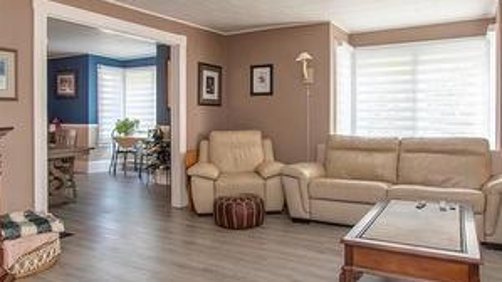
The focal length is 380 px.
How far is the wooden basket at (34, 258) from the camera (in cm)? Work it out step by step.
Endpoints: (9, 273), (61, 245)
Physical size ≈ 42.5 cm
Apparent size = √((61 - 9)² + (273 - 245)²) = 59 px
Distance = focal length · physical size / apparent size = 380 · 42.5 / 59 = 273.7 cm
